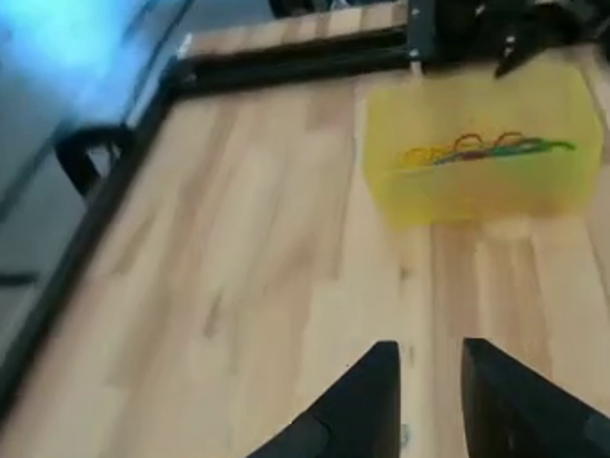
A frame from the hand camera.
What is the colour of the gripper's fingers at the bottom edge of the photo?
Black.
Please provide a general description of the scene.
The photo shows a light wooden work surface with dark bars or rails along its left side and across the top. A translucent yellow container holding thin, multicoloured strands or loops stands towards the upper right. The tips of a dark gripper are visible at the bottom edge.
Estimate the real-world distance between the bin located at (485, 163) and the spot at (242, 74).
~41.6 cm
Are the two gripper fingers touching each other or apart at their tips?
They are apart.
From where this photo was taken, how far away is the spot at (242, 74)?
~75.6 cm
